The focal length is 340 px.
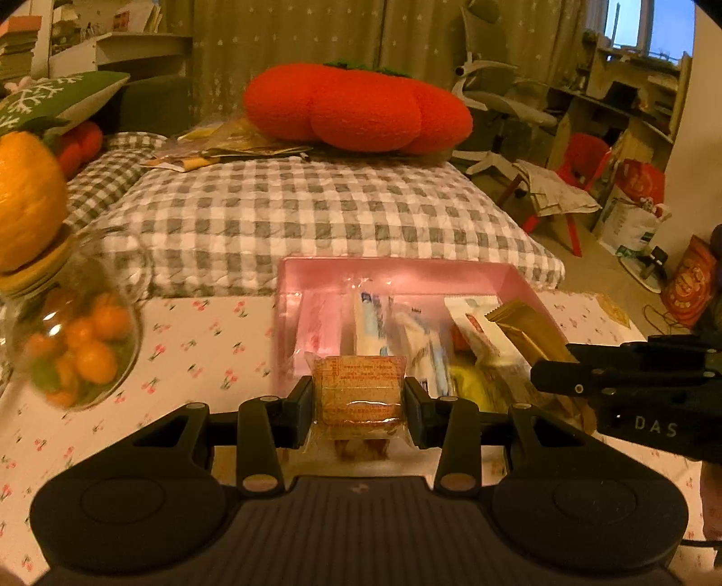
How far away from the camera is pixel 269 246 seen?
32.2 cm

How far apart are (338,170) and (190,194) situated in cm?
19.3

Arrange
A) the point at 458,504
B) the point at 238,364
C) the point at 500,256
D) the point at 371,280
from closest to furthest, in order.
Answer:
the point at 458,504
the point at 238,364
the point at 371,280
the point at 500,256

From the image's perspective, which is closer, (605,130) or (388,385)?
(388,385)

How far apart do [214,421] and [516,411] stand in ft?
0.295

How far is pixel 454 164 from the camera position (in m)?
1.837

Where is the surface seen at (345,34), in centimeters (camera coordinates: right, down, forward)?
(-6.7, -146.1, 136.4)

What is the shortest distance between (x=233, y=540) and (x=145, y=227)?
1.108 feet

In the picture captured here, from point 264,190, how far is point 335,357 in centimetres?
26.8

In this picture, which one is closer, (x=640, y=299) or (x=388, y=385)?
(x=388, y=385)

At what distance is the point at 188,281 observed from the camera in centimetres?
30.9

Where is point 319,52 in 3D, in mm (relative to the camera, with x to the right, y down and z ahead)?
(-207, -1376, 1433)

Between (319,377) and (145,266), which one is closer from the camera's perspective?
(319,377)

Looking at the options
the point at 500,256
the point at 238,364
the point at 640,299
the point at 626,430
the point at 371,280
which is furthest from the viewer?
the point at 640,299

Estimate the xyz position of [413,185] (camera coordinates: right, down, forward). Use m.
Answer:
(0.070, -0.154, 0.404)

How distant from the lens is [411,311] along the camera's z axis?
0.309 m

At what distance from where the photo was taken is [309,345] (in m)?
0.254

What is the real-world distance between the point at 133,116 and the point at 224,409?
0.678m

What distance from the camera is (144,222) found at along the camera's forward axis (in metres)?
0.291

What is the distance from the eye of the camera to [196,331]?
0.943 ft

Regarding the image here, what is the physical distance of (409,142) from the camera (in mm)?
416

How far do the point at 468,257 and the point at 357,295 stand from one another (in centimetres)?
15.0

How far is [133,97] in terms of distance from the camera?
19.13 inches
